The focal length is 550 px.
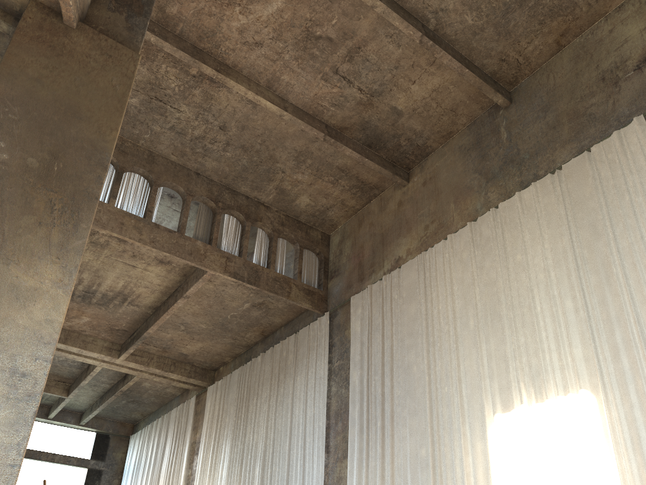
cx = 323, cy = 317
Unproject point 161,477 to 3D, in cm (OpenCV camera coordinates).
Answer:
(-639, 632, 2198)

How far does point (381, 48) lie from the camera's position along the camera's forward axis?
37.4 ft

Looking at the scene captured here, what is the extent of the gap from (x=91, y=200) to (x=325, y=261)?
11715mm

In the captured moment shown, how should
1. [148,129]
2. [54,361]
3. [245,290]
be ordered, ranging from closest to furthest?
[148,129]
[245,290]
[54,361]

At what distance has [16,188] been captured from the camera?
4.59 m

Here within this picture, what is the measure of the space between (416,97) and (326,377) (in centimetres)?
709

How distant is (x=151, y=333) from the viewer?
17.3m

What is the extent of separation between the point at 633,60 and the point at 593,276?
161 inches

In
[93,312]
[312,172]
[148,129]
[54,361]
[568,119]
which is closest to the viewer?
[568,119]

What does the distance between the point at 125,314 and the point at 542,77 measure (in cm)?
1318

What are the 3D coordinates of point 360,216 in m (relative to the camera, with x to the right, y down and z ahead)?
(1.07, -2.89, 15.84)

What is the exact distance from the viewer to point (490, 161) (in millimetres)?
12009

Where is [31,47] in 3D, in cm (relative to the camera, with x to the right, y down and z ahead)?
(-272, -251, 516)

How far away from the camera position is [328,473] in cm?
1334

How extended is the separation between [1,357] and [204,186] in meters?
11.4

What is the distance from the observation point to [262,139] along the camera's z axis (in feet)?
44.9

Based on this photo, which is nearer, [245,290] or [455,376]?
[455,376]

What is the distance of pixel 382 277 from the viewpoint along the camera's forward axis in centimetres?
1370

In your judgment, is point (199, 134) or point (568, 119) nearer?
point (568, 119)

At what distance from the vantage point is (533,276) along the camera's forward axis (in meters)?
9.91

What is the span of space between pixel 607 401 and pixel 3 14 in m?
8.80

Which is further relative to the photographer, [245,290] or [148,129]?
[245,290]

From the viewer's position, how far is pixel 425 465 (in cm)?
1061
